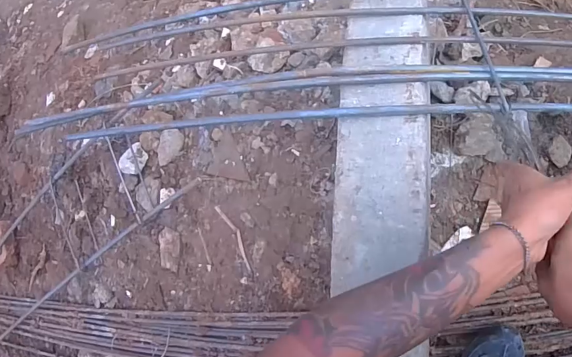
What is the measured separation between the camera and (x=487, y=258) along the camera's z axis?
27.2 cm

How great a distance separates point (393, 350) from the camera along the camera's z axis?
0.923 feet

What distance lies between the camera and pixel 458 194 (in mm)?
619

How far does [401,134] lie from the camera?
423 millimetres

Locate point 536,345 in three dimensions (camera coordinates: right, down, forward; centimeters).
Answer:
(36.3, 26.6, 49.4)

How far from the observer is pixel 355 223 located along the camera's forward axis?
42.3cm

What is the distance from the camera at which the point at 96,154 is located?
847mm

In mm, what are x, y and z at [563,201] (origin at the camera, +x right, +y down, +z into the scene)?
(222, 20, 274)

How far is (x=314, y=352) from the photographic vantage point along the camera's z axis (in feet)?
0.907

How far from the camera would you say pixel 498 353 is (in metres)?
0.478

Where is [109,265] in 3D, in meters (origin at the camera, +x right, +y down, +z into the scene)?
(-0.389, 0.179, 0.800)

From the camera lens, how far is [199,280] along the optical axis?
728 mm

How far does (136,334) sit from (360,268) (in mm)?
528
